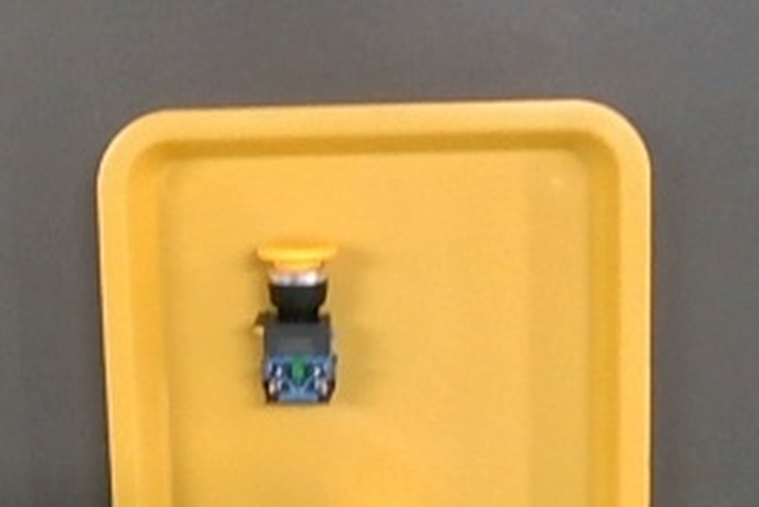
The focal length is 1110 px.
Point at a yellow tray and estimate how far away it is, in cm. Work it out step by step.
Position in the image: (491, 221)
Edge pixels: (113, 442), (645, 430)
Apparent span = sqrt((645 - 113)^2 + (442 - 430)^2) = 532 px
True span ≈ 26.2 cm
Depth = focal length * true span / apparent span = 1110 * 26.2 / 532 = 54.7 cm
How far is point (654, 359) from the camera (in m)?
0.562
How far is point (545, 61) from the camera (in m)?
0.550
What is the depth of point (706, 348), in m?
0.560
